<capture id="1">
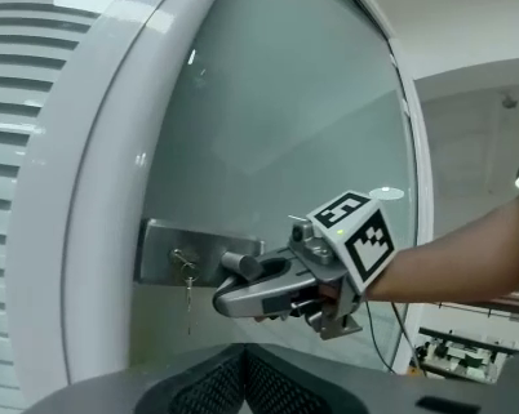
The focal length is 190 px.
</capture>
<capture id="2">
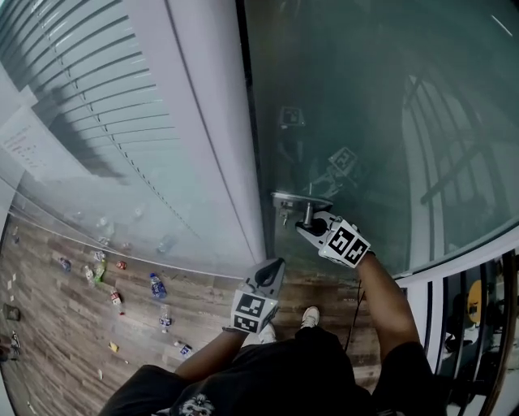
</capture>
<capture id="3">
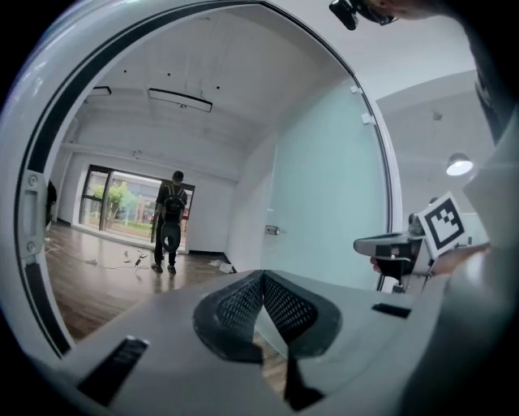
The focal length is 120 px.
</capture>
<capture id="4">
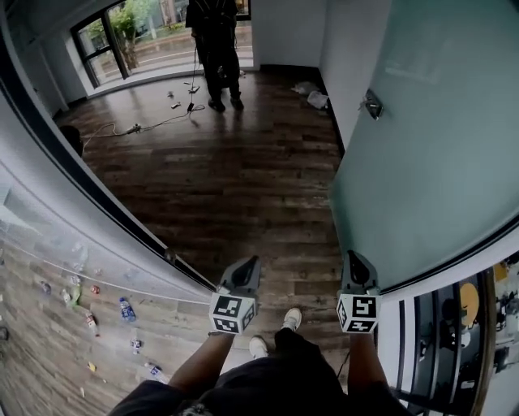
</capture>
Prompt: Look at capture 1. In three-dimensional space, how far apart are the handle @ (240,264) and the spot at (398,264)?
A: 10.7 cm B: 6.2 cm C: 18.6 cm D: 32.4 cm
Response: C

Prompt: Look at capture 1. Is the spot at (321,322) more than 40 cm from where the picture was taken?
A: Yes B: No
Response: B

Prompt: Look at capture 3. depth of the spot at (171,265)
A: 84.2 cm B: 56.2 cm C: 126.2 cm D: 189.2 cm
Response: D

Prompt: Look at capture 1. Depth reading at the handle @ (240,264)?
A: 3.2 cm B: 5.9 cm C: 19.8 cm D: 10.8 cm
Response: C

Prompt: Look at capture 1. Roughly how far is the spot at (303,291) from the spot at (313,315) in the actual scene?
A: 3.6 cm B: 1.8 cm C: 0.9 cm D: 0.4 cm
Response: A

